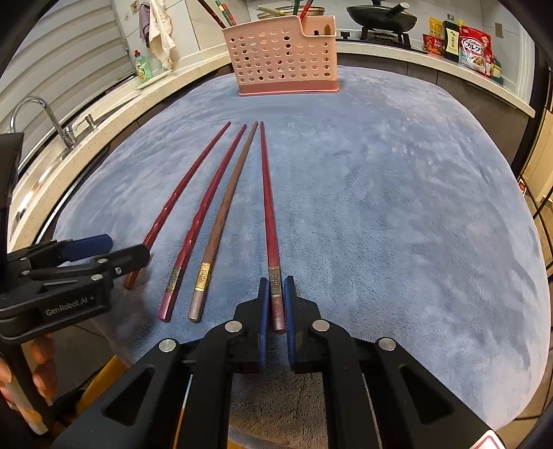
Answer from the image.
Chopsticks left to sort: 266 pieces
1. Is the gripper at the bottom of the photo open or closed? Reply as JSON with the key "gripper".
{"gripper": "open"}
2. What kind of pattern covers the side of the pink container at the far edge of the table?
It is covered in rows of small holes.
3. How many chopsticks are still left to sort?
There are 266 pieces left to sort.
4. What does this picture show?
A black gripper is positioned over a blue-grey table with four chopsticks laid out on it, with a pink basket and a kitchen counter behind.
5. Estimate how far from the lens the table near [397, 214] is. Answer in centimeters. A rough figure will do. Leave out the unit.
14
